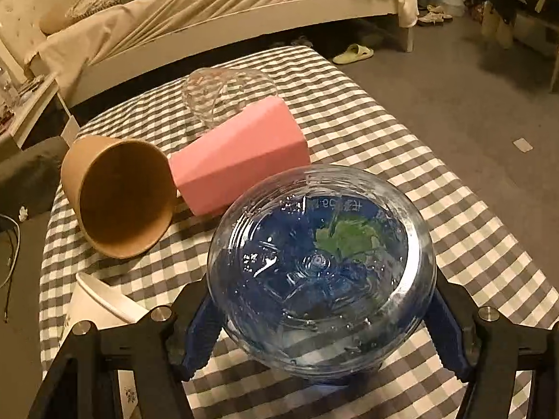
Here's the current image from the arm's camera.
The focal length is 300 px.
Q: To put the white cup at [94, 311] at the pink carton at [238, 157], which way in the frame must it move? Answer with up or down.
A: Up.
Q: On screen, must the pink carton at [238, 157] move down or up to reach the blue label at [320, 273]?
A: Down.
Q: Tell me the move, in the camera's own directions (left/right, up/down, forward/back), that brings the brown paper cup at [118, 196] to where the blue label at [320, 273] is. No need to be exact.
A: Right by 0.18 meters, down by 0.01 meters, back by 0.13 meters.
